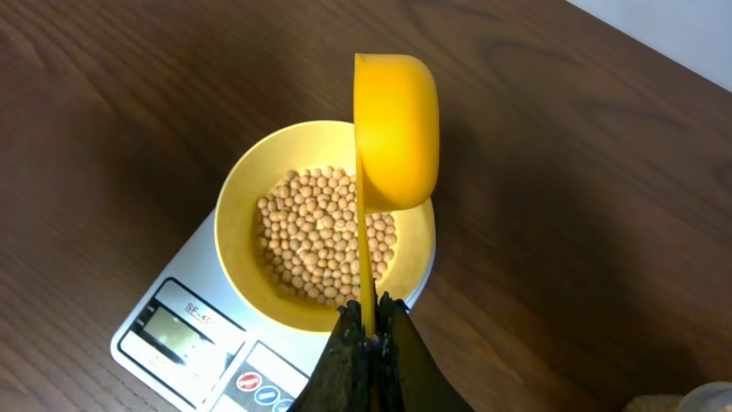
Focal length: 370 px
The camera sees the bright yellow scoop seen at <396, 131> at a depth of 11 centimetres.
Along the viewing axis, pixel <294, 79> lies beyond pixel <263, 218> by 9 centimetres.
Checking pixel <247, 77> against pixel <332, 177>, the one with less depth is pixel <332, 177>.
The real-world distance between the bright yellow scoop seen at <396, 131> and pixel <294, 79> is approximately 23 centimetres.
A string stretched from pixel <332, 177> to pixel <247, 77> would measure 14 centimetres.
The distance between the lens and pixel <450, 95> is 33 centimetres.
